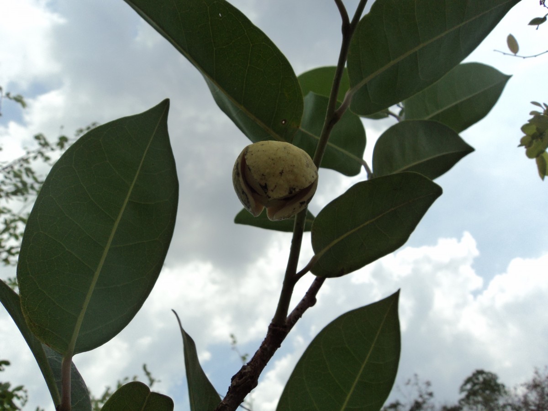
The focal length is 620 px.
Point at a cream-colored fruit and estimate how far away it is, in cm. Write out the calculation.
Location: (274, 178)
Edges: (233, 169), (314, 188)
Apparent size = sqrt((314 - 233)**2 + (188 - 169)**2) = 83 px
True size ~ 2.4 cm
Depth = focal length * true size / apparent size = 620 * 2.4 / 83 = 17.9 cm
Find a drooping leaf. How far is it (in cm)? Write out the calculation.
Location: (100, 233)
Edges: (54, 347), (166, 99)
Apparent size = sqrt((166 - 54)**2 + (347 - 99)**2) = 272 px
True size ~ 8.1 cm
Depth = focal length * true size / apparent size = 620 * 8.1 / 272 = 18.5 cm
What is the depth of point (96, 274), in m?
0.185
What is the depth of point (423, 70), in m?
0.214
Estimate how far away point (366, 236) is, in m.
0.200
